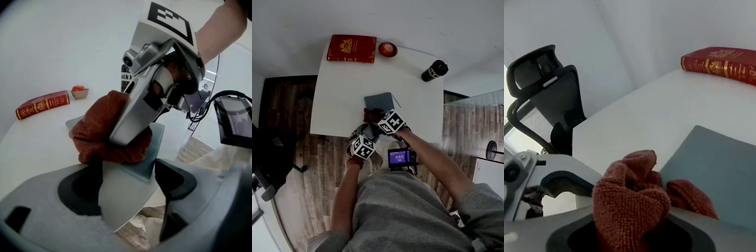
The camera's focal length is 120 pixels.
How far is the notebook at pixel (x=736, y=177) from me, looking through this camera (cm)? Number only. 9.2
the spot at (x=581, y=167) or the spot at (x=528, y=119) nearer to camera spot at (x=581, y=167)
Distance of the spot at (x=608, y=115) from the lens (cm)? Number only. 34.2
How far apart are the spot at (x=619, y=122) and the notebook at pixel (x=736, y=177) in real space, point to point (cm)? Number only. 24.9
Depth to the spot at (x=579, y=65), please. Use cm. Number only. 113.7
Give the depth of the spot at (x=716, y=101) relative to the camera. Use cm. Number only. 21.4
